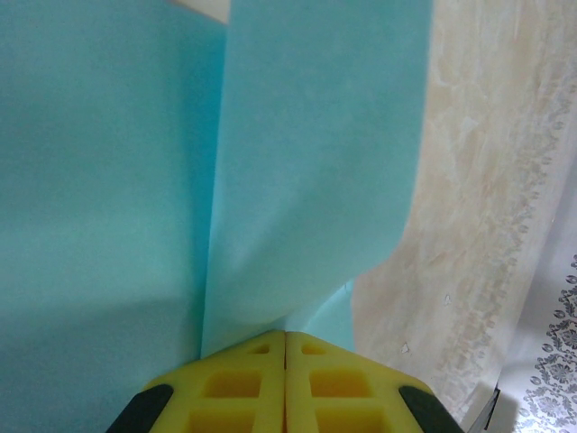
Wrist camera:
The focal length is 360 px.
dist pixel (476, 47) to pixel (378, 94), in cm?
~7.7 centimetres
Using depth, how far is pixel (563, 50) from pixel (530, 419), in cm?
~60.0 centimetres
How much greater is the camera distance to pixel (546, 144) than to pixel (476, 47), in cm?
~17.4 centimetres
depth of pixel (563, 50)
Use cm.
~25.6 centimetres
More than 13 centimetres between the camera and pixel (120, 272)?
no
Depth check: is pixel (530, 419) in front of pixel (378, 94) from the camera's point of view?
no
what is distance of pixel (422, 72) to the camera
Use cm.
~10.7 centimetres
